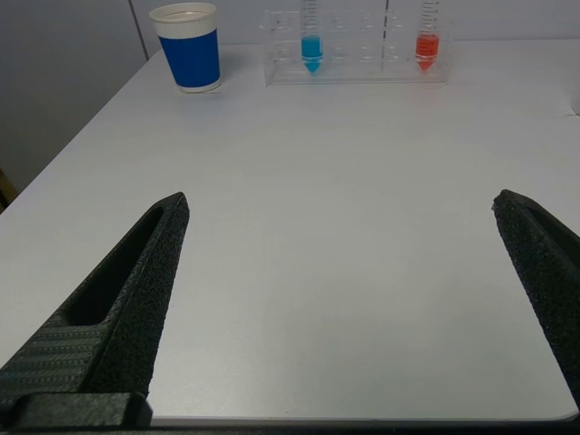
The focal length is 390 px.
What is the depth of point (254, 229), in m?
0.308
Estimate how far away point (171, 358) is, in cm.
22.9
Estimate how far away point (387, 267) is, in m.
0.275
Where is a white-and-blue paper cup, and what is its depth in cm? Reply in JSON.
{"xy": [186, 20], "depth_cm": 43.9}
